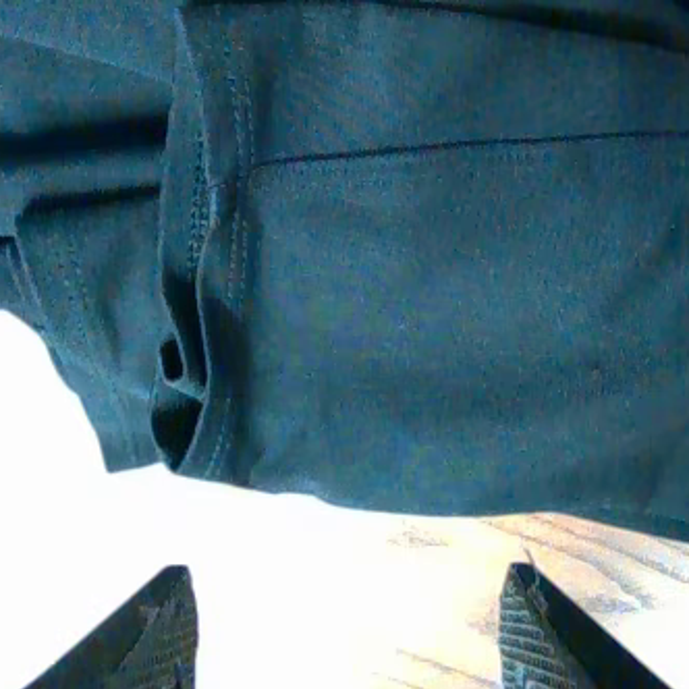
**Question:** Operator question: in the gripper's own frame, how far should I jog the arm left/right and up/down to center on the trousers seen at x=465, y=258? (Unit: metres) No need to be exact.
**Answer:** right 0.03, up 0.03

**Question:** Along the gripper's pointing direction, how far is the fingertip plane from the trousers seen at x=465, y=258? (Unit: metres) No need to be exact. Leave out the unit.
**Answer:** 0.09

